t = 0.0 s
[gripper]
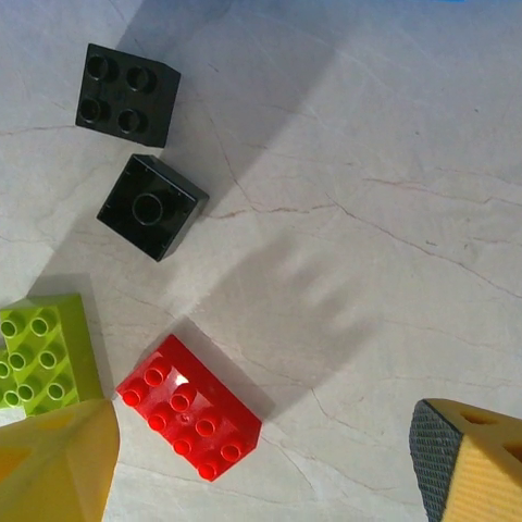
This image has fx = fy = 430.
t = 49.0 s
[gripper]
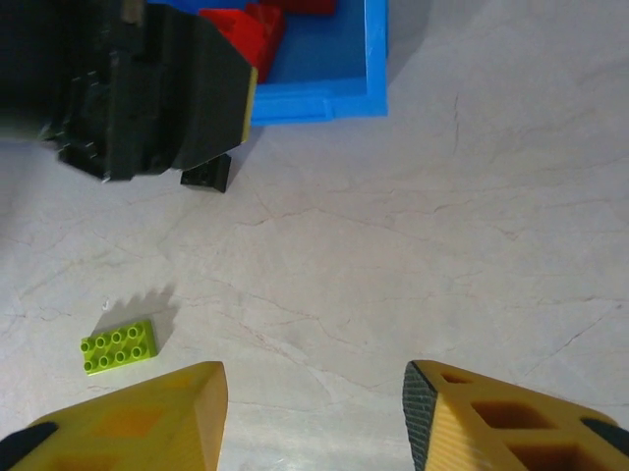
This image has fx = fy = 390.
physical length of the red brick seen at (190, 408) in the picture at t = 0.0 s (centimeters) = 6.1
